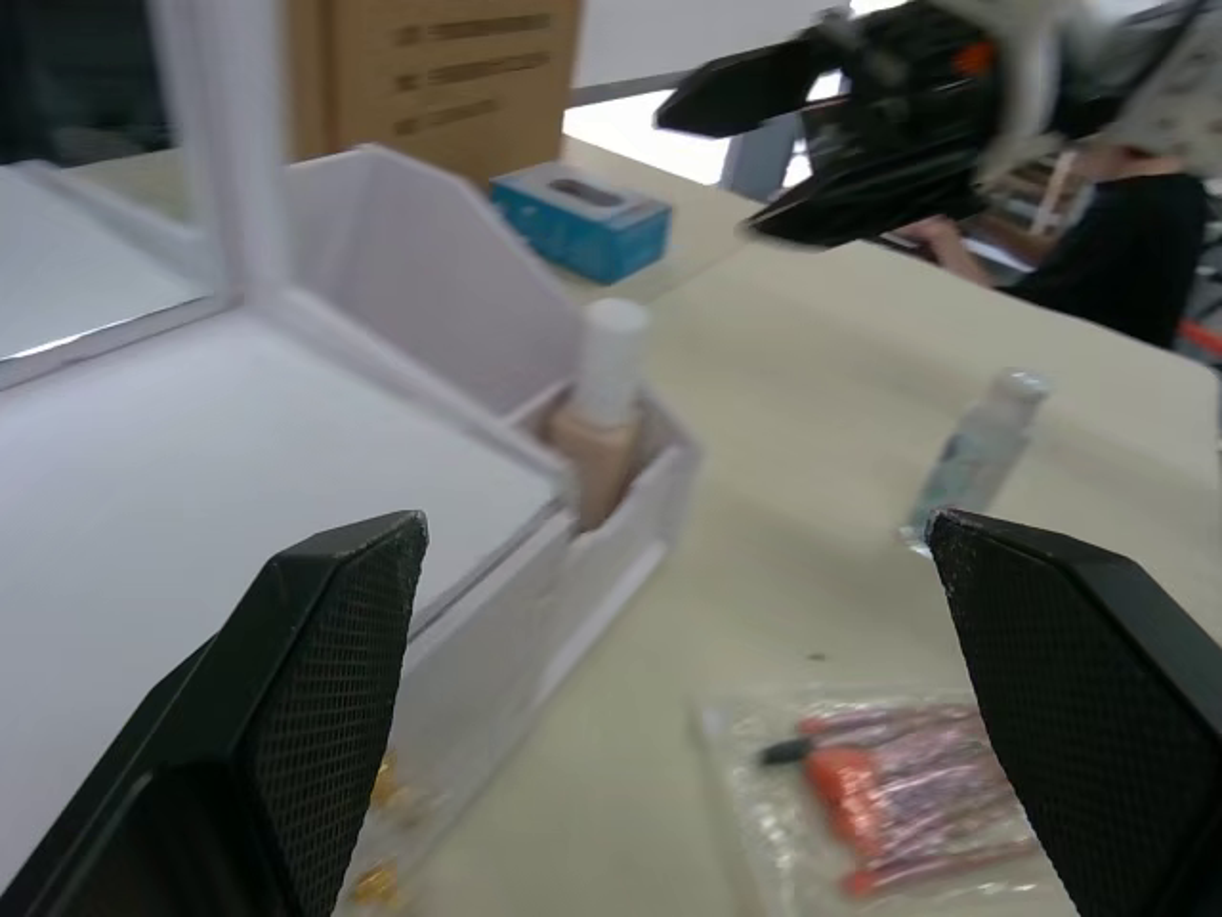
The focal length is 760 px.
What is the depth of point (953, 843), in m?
0.252
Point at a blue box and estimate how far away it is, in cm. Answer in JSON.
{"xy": [575, 213], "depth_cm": 54.5}
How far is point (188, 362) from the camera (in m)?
0.215
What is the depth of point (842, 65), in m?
0.281
